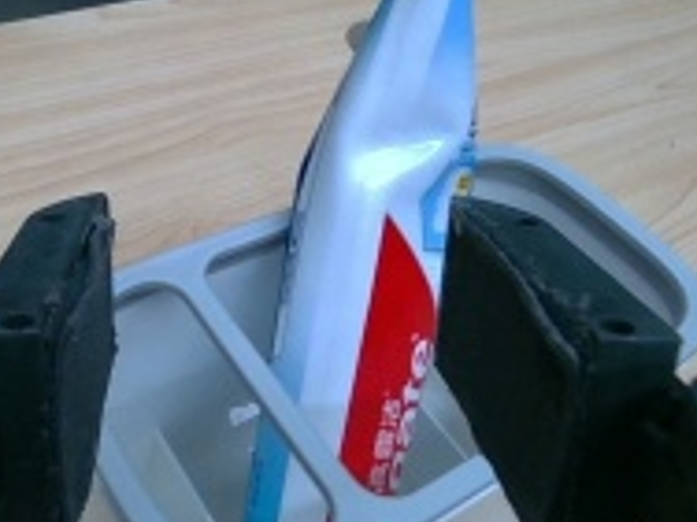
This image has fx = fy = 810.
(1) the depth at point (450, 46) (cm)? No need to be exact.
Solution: Approximately 17 centimetres.
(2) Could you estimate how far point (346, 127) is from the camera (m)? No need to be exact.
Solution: Approximately 0.18 metres.
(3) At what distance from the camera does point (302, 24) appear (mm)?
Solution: Approximately 459 millimetres.
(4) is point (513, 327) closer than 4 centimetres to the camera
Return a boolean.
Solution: False
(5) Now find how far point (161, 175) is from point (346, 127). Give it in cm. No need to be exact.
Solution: Approximately 20 centimetres.
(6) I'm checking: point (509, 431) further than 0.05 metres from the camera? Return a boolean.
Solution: True
